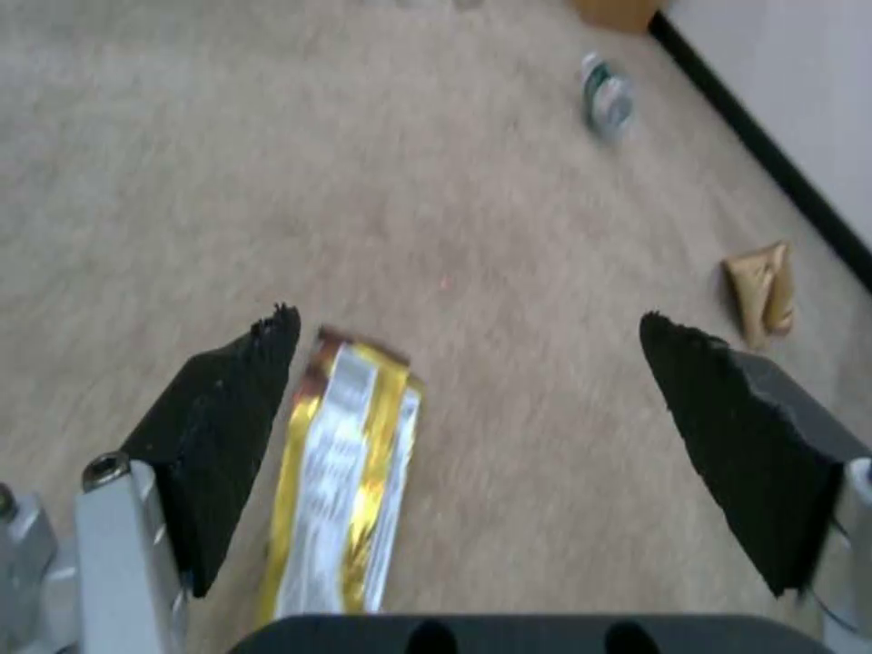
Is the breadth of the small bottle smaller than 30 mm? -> nope
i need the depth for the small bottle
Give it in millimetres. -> 643
